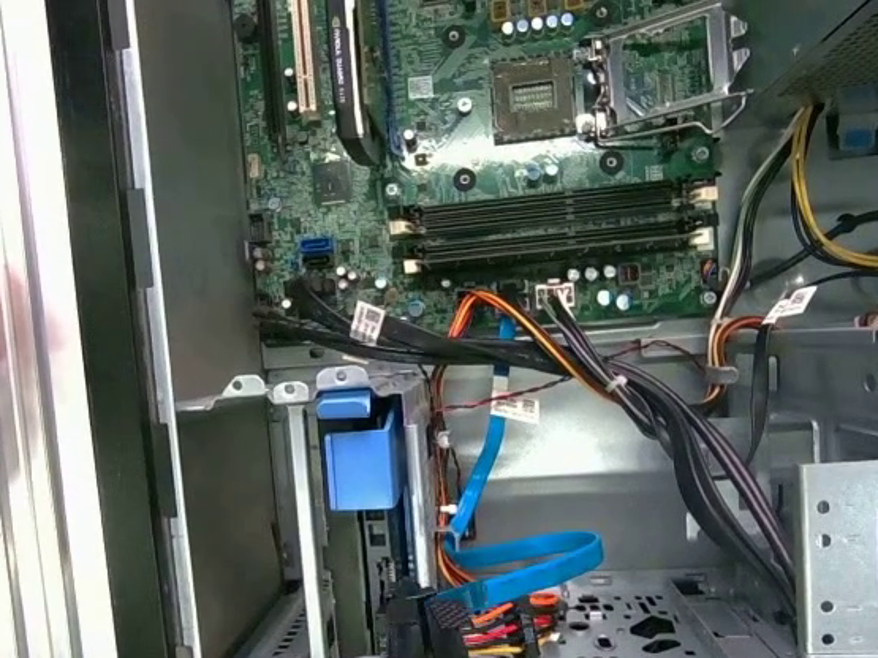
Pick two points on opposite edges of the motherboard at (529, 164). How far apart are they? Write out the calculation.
Actual size ≈ 24.9 cm
Edges: (245, 164), (717, 164)
Apparent size = 717 − 245 = 472 px
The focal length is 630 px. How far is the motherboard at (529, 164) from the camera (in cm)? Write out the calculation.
Depth = focal length × actual size ÷ apparent size = 630 × 24.9 ÷ 472 = 33.2 cm
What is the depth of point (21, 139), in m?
0.39
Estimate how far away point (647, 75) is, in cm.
31.6
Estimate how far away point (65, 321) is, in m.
0.40
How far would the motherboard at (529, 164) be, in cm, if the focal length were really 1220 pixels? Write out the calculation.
Depth = focal length × actual size ÷ apparent size = 1220 × 24.9 ÷ 472 = 64.4 cm
